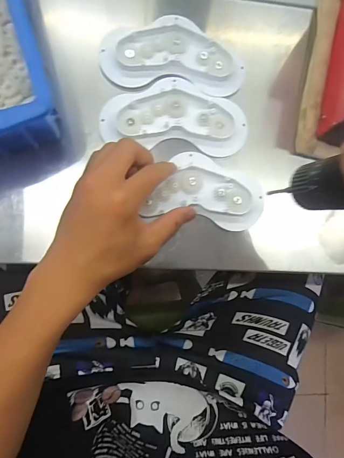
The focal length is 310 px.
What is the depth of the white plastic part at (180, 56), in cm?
32.2
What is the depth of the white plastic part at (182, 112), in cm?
31.8
